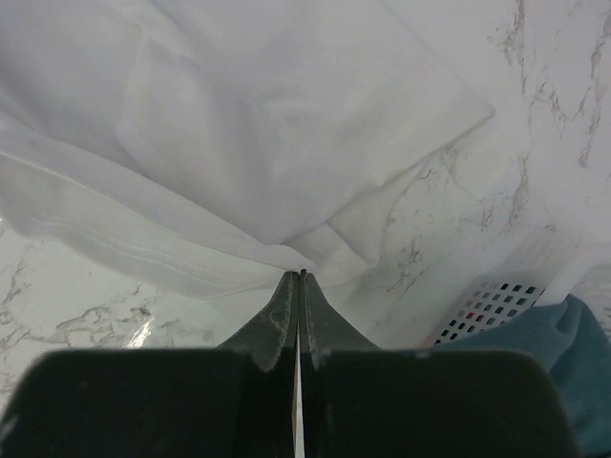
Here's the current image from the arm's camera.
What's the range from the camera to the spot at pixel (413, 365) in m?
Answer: Approximately 0.033 m.
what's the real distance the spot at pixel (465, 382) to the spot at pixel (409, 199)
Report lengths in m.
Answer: Looks like 0.288 m.
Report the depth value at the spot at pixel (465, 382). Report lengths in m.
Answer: Maybe 0.032 m.
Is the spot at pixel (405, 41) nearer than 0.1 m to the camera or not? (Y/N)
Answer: N
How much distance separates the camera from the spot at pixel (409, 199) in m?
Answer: The spot at pixel (409, 199) sits about 0.308 m away.
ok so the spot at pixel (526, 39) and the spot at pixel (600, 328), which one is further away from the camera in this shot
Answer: The spot at pixel (526, 39) is further away.
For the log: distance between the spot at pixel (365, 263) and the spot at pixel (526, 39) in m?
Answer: About 0.247 m apart.
